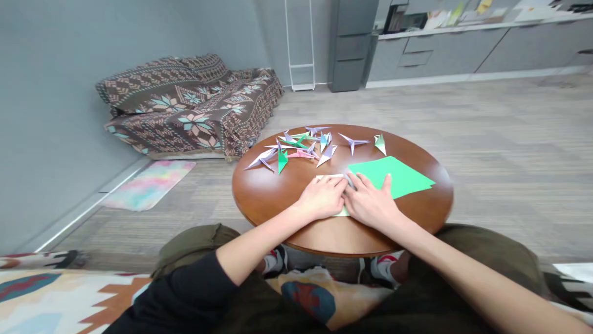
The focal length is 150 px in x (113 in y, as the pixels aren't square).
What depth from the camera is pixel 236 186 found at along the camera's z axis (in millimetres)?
441

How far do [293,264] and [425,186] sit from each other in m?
0.737

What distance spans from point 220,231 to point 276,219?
18.1 cm

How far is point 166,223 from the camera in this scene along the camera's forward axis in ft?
3.386

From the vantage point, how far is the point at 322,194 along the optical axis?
0.320 m

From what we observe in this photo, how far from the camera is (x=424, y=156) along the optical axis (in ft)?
1.488

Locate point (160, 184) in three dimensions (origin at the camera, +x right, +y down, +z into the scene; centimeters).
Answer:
(-112.6, 19.9, 130.3)

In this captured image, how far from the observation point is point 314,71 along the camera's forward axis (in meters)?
3.149

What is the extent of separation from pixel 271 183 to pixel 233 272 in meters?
0.251

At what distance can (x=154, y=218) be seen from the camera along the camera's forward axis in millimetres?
1080

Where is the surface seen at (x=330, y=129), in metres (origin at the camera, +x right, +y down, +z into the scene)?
(0.134, -0.195, 0.603)

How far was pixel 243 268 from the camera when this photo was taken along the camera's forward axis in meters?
0.235

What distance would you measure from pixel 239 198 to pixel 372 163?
15.47 inches

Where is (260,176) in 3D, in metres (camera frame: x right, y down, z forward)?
(-0.107, 0.036, 0.460)

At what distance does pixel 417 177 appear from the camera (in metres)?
0.391

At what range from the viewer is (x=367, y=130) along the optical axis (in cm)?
61.6
